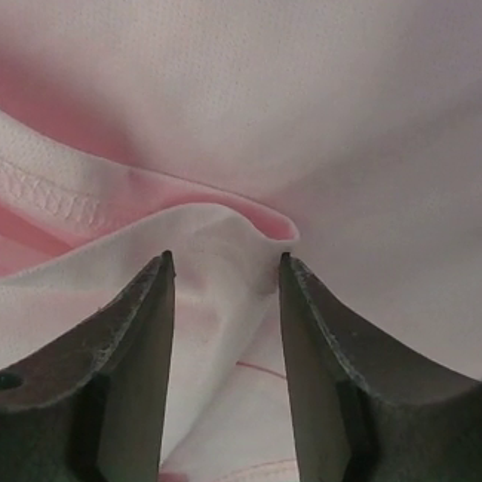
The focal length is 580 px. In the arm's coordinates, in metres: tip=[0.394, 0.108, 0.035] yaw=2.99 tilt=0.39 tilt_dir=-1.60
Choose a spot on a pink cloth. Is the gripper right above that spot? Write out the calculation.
Pink cloth: pixel (408, 63)
Going straight down, the gripper lands at: (228, 245)
Offset right in the image ≈ 0.044 m
Offset up in the image ≈ 0.050 m
Image right, in the arm's axes = (cos(yaw), sin(yaw)) = (cos(2.99), sin(2.99)) = (-0.989, 0.151)
Image up, in the arm's axes = (-sin(yaw), cos(yaw)) = (-0.151, -0.989)
Move = offset right · image right + offset up · image up = 0.044 · (-0.989, 0.151) + 0.050 · (-0.151, -0.989) = (-0.051, -0.043) m
New position = tip + move = (0.394, 0.108) + (-0.051, -0.043) = (0.343, 0.065) m
Length of the move = √((-0.051)² + (-0.043)²) = 0.067 m
Lined up (within 0.02 m)? 0.067 ≥ 0.02, so no
